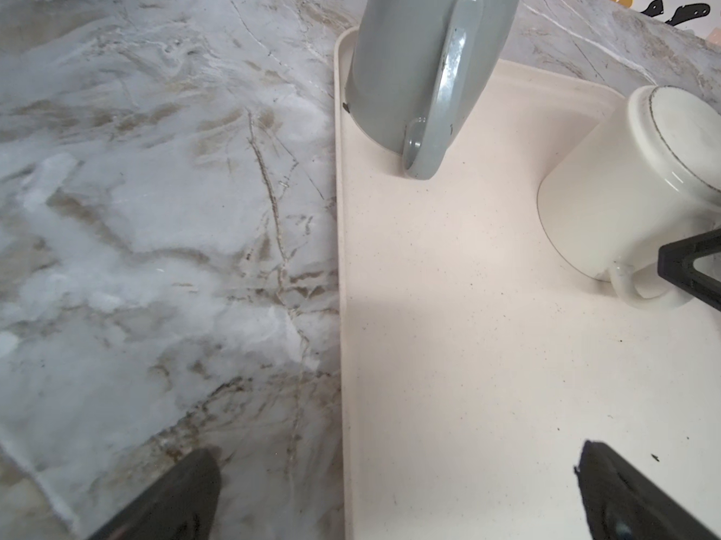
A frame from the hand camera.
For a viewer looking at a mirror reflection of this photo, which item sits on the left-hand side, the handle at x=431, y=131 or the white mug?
the white mug
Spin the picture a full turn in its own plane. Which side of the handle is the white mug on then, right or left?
right
